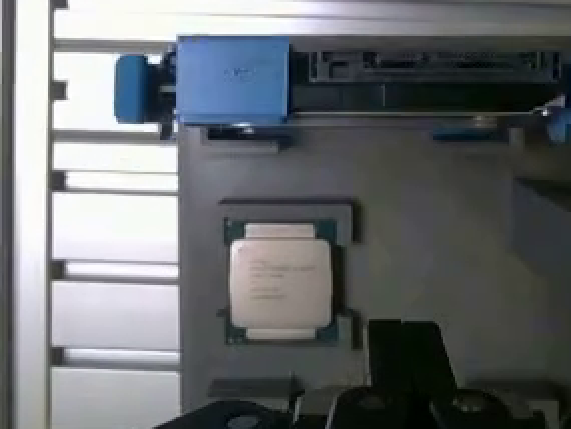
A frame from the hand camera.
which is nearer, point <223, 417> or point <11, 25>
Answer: Point <223, 417>.
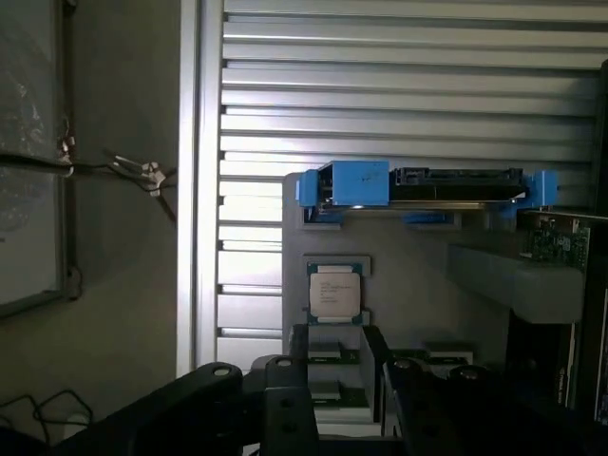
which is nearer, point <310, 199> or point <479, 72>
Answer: Point <310, 199>.
